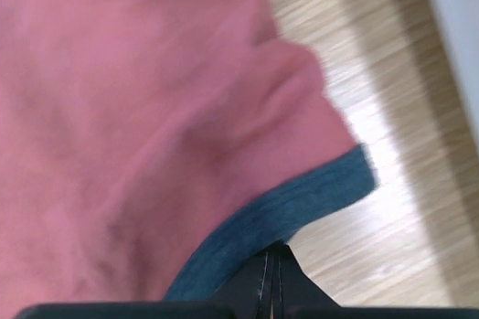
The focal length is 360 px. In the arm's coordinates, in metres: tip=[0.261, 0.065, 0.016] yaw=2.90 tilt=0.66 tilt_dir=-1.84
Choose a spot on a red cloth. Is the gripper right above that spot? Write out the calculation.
Red cloth: at (145, 111)
Where the gripper would land: (273, 249)
Offset right in the picture: about -0.050 m
Offset up in the picture: about 0.057 m
Picture right, in the arm's axes = (cos(yaw), sin(yaw)) = (cos(2.90), sin(2.90)) = (-0.971, 0.239)
Picture up, in the arm's axes = (-sin(yaw), cos(yaw)) = (-0.239, -0.971)
Move = offset right * picture right + offset up * picture up = -0.050 * (-0.971, 0.239) + 0.057 * (-0.239, -0.971) = (0.035, -0.067) m
New position = tip + move = (0.261, 0.065) + (0.035, -0.067) = (0.296, -0.002) m
Length of the move = sqrt(0.035^2 + (-0.067)^2) = 0.076 m
Lined up (within 0.02 m)? 0.076 >= 0.02, so no
